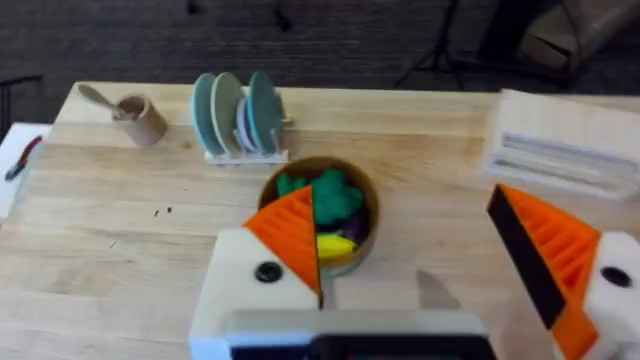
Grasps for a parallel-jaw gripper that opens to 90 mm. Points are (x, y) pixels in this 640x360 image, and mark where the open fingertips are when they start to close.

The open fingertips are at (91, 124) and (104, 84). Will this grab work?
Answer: Yes

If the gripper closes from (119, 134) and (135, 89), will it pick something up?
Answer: Yes

